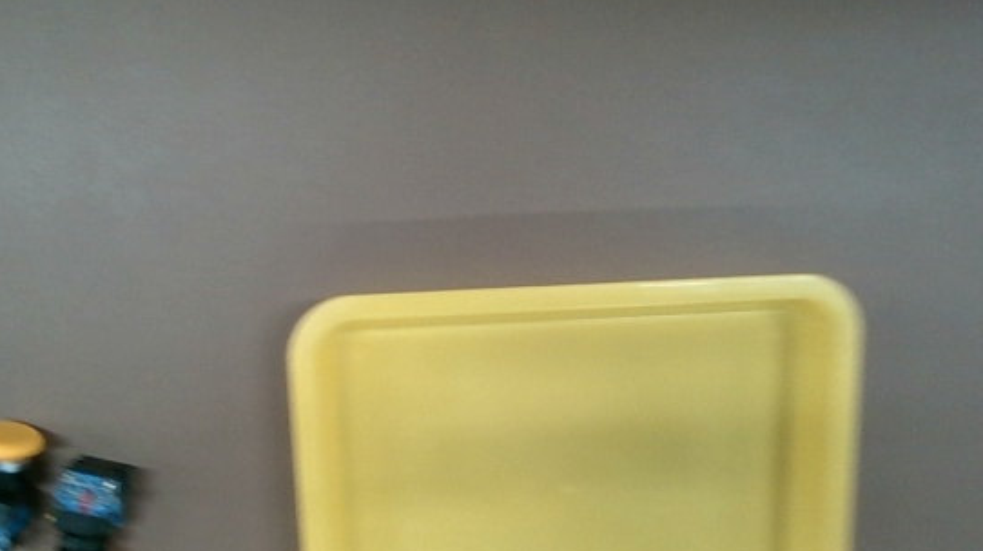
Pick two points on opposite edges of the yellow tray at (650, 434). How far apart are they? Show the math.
Physical size ≈ 33.9 cm
Opposite edges: (299, 510), (853, 478)
Size in pixels = √((853 - 299)² + (510 - 478)²) = 555 px
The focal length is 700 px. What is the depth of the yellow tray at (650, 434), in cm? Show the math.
Depth = focal length × physical size / size in pixels = 700 × 33.9 / 555 = 42.8 cm
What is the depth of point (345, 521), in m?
0.440
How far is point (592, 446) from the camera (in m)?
0.444
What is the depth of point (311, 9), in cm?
40.0
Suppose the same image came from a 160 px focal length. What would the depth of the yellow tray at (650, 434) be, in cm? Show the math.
Depth = focal length × physical size / size in pixels = 160 × 33.9 / 555 = 9.8 cm
